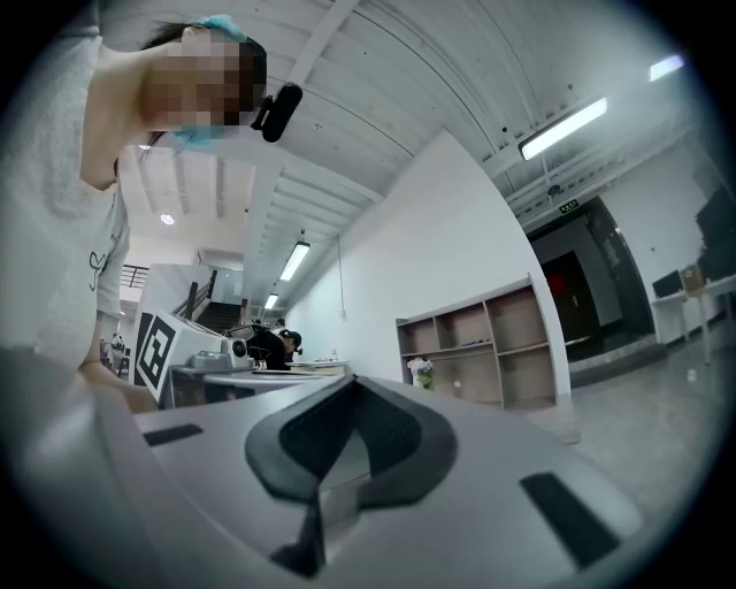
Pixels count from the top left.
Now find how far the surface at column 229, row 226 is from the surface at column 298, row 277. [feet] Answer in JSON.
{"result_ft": 6}
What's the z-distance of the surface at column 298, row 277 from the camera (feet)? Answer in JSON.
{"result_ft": 12}
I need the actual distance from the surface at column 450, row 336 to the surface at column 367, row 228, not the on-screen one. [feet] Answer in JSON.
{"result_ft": 5}
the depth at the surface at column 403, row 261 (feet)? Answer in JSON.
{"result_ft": 5}
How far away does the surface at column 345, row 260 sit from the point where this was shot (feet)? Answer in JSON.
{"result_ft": 8}
